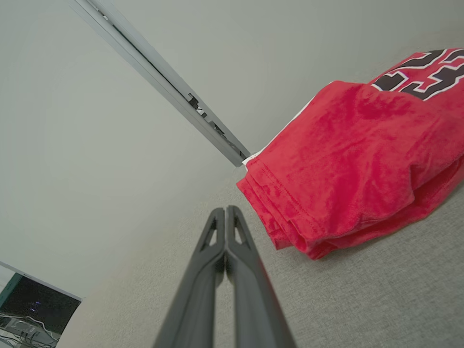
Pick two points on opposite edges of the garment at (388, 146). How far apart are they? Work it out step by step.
Physical size ≈ 14.8 cm
Opposite edges: (328, 85), (442, 201)
Size in the image = sqrt((442 - 328)^2 + (201 - 85)^2) = 163 px
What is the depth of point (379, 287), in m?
0.168
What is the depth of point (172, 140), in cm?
73.2
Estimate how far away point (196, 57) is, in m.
0.622
